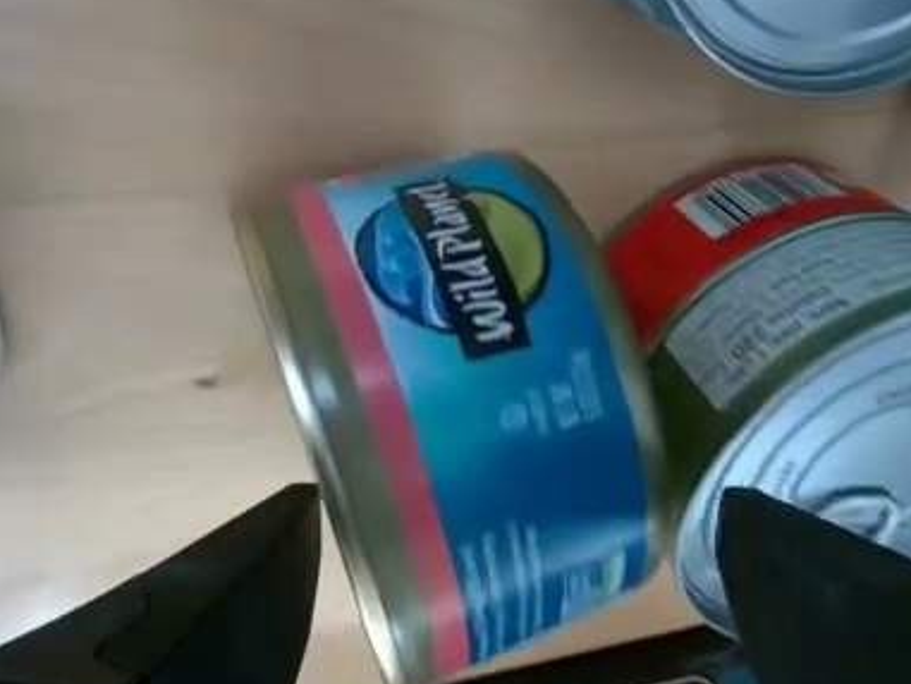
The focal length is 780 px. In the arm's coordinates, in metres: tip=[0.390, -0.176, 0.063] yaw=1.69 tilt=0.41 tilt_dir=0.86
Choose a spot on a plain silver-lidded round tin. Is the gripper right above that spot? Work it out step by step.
Plain silver-lidded round tin: pixel (826, 20)
Spot straight below the gripper: (496, 517)
Offset right in the image ≈ 0.067 m
Offset up in the image ≈ 0.053 m
Image right, in the arm's axes = (cos(yaw), sin(yaw)) = (cos(1.69), sin(1.69)) = (-0.119, 0.993)
Image up, in the arm's axes = (-sin(yaw), cos(yaw)) = (-0.993, -0.119)
Move = offset right * image right + offset up * image up = 0.067 * (-0.119, 0.993) + 0.053 * (-0.993, -0.119) = (-0.061, 0.060) m
Goal = tip + move = (0.390, -0.176) + (-0.061, 0.060) = (0.329, -0.116) m
Length of the move = sqrt((-0.061)^2 + 0.060^2) = 0.086 m
Lined up (within 0.02 m)? 0.086 >= 0.02, so no
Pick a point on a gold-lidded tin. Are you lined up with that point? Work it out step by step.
Gold-lidded tin: pixel (462, 364)
Spot straight below the gripper: (496, 517)
Offset right in the image ≈ -0.004 m
Offset up in the image ≈ 0.025 m
Image right, in the arm's axes = (cos(yaw), sin(yaw)) = (cos(1.69), sin(1.69)) = (-0.119, 0.993)
Image up, in the arm's axes = (-sin(yaw), cos(yaw)) = (-0.993, -0.119)
Move = offset right * image right + offset up * image up = -0.004 * (-0.119, 0.993) + 0.025 * (-0.993, -0.119) = (-0.024, -0.007) m
Goal = tip + move = (0.390, -0.176) + (-0.024, -0.007) = (0.366, -0.183) m
Length of the move = sqrt((-0.024)^2 + (-0.007)^2) = 0.025 m
Lined up (within 0.02 m)? 0.025 >= 0.02, so no
